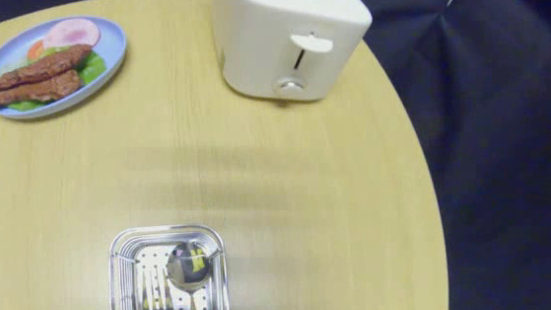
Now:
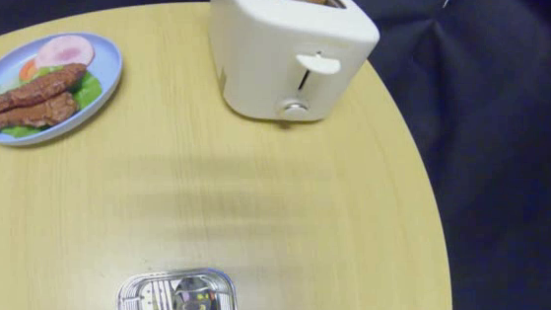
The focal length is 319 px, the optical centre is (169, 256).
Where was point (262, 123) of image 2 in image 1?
[260, 101]
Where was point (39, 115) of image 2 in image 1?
[45, 90]
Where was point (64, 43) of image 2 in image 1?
[71, 26]
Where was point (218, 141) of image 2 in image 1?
[216, 117]
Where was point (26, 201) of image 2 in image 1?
[28, 171]
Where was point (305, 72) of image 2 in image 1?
[299, 52]
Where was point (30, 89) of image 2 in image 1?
[37, 67]
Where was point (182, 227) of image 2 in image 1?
[178, 196]
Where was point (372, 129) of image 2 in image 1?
[369, 112]
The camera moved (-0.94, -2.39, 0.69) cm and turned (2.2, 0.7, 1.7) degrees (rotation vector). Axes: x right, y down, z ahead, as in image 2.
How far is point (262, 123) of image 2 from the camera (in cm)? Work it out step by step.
Match in image 1: (260, 101)
Lens distortion: too large to triangulate
Depth by eye ~ 32.1 cm
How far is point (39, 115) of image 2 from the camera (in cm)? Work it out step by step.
Match in image 1: (45, 90)
Lens distortion: too large to triangulate
Depth by eye ~ 29.0 cm
